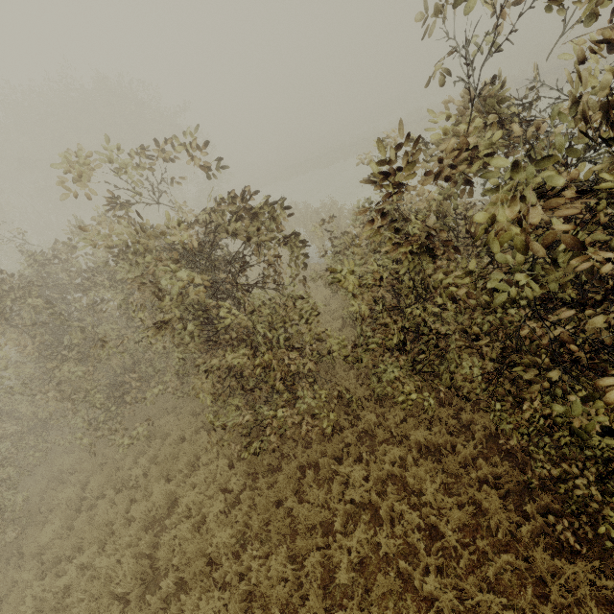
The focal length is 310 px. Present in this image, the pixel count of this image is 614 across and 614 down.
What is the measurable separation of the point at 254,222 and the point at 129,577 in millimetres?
8145

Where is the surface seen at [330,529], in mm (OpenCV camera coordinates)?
(474, 4479, 6191)

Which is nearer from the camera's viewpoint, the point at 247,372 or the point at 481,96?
the point at 481,96

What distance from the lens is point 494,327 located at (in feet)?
13.0

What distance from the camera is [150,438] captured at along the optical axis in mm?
9914

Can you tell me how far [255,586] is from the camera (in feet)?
18.3

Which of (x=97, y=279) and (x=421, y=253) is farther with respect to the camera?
(x=97, y=279)

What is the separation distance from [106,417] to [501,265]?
34.9 feet

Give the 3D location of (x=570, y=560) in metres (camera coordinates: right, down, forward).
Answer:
(3.66, 3.52, 4.26)

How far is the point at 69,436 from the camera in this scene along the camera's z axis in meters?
10.7

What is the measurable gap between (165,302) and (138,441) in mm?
7331

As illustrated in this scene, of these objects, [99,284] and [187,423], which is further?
[187,423]

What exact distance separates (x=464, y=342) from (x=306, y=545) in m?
5.09

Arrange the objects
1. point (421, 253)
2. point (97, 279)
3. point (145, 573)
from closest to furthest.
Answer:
point (421, 253), point (145, 573), point (97, 279)

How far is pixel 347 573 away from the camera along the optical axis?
5410 millimetres

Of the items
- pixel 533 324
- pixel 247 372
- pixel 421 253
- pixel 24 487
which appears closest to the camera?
pixel 533 324

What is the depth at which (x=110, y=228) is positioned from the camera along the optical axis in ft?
15.0

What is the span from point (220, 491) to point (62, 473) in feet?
22.6

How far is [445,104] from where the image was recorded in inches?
161

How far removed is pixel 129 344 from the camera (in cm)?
843

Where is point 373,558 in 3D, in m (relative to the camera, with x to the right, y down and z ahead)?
(1.14, 4.31, 5.25)
